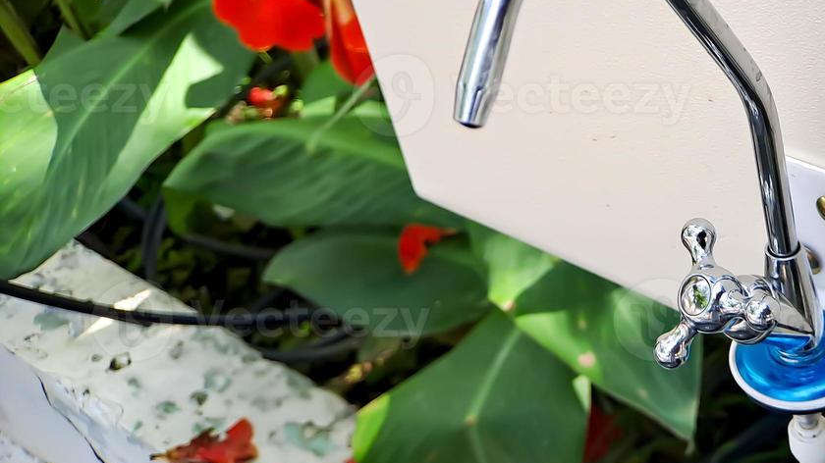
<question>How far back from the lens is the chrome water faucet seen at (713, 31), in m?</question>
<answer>0.617 metres</answer>
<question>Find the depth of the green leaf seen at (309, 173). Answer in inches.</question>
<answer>42.5 inches</answer>
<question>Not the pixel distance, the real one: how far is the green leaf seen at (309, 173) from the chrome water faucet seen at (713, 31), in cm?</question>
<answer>52.1 centimetres</answer>
